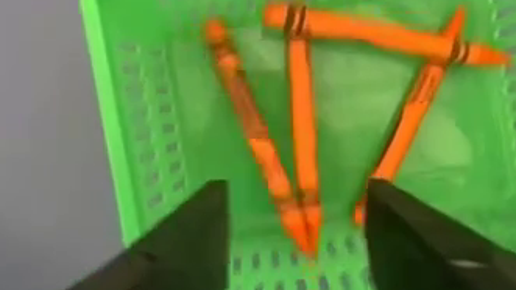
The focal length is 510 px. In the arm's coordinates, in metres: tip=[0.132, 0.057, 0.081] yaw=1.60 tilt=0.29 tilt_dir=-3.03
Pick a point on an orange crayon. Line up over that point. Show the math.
Orange crayon: at (215, 33)
Going straight down, the gripper lands at: (286, 149)
Offset right in the image ≈ -0.027 m
Offset up in the image ≈ 0.044 m
Image right, in the arm's axes = (cos(yaw), sin(yaw)) = (cos(1.60), sin(1.60)) = (-0.029, 1.000)
Image up, in the arm's axes = (-sin(yaw), cos(yaw)) = (-1.000, -0.029)
Move = offset right × image right + offset up × image up = -0.027 × (-0.029, 1.000) + 0.044 × (-1.000, -0.029) = (-0.043, -0.028) m
New position = tip + move = (0.132, 0.057) + (-0.043, -0.028) = (0.089, 0.029) m
Distance to move = √((-0.043)² + (-0.028)²) = 0.051 m
Lined up to begin with (within 0.02 m)? 0.051 ≥ 0.02, so no
